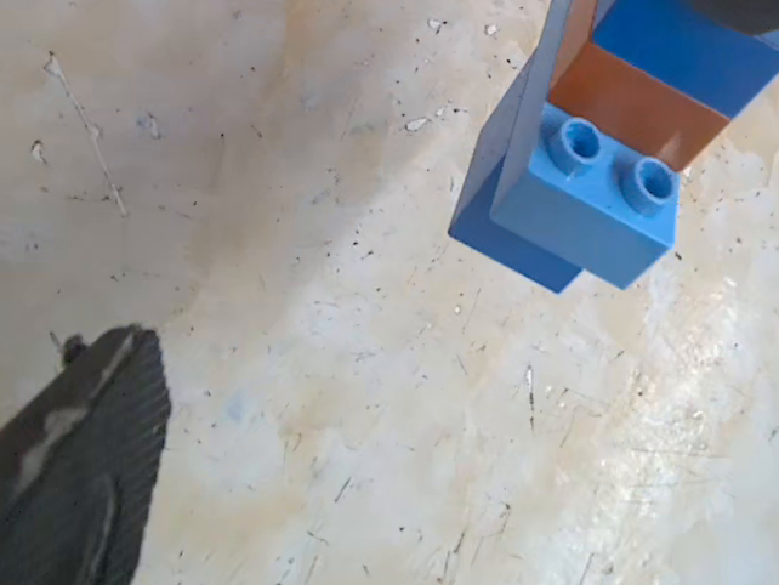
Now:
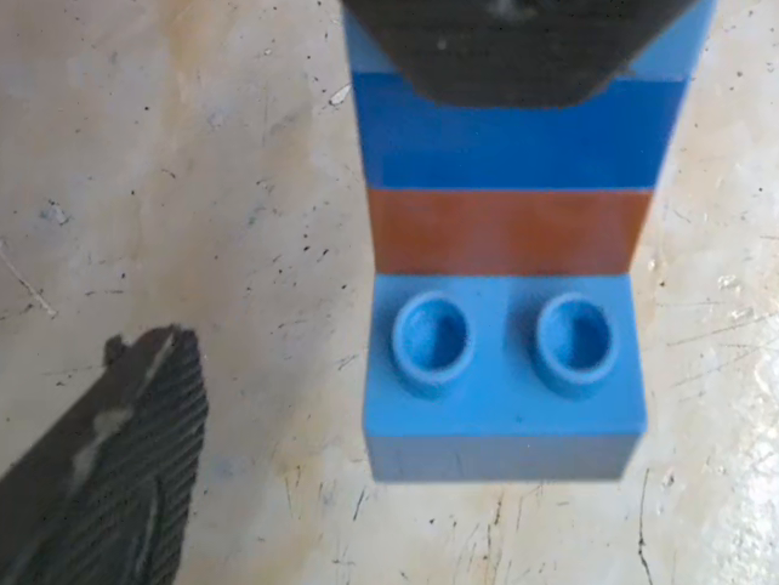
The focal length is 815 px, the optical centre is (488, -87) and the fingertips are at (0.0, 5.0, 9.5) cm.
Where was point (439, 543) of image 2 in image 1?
[403, 552]
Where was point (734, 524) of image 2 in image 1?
out of view
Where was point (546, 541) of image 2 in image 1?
out of view
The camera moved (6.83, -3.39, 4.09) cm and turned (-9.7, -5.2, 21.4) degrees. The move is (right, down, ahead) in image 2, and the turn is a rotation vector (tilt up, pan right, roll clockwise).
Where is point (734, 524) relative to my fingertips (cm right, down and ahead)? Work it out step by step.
In image 1: out of view, so can't triangulate
Depth ≈ 22.5 cm
Right of the camera ≈ 6.8 cm
Down from the camera ≈ 15.8 cm
Offset = (right, down, depth) - fingertips = (6.8, 15.8, 22.5) - (0.0, 5.0, 9.5) = (6.8, 10.8, 13.0) cm
Between the fingers? no
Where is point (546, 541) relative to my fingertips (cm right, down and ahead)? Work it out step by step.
In image 1: out of view, so can't triangulate
Depth ≈ 22.1 cm
Right of the camera ≈ 1.6 cm
Down from the camera ≈ 16.0 cm
Offset = (right, down, depth) - fingertips = (1.6, 16.0, 22.1) - (0.0, 5.0, 9.5) = (1.6, 11.0, 12.6) cm
Between the fingers? no
